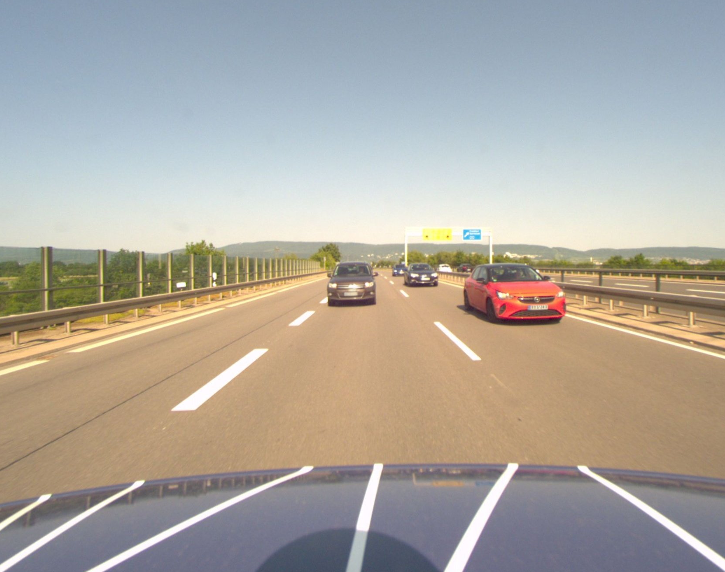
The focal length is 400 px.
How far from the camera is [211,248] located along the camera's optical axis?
2671 inches

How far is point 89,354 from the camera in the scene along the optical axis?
27.7ft

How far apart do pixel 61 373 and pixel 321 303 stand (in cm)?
1050

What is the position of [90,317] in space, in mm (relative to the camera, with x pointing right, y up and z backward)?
(-6441, -741, -9836)

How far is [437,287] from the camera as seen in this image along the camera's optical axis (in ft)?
80.4

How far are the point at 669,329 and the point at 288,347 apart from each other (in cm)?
793

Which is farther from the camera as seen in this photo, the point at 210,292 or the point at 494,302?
the point at 210,292

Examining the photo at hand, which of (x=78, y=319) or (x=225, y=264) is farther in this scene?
(x=225, y=264)

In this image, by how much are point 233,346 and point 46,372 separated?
9.98 feet

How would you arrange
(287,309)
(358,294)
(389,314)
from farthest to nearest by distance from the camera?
(287,309), (358,294), (389,314)

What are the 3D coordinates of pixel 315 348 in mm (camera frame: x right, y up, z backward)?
(-929, -1233, -8132)

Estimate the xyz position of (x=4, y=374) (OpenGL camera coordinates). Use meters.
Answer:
(-5.92, -1.46, -6.97)

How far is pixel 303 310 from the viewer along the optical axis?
48.7ft

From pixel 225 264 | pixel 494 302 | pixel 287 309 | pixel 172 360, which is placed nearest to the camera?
pixel 172 360

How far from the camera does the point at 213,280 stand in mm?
16982

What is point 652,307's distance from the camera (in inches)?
327

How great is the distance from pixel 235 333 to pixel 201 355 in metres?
2.43

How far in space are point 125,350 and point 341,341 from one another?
453cm

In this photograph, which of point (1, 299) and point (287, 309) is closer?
point (1, 299)

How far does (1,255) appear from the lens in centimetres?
903

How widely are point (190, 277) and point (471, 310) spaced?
12575 mm

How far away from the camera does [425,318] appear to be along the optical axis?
11.7m

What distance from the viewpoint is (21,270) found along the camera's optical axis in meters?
9.49
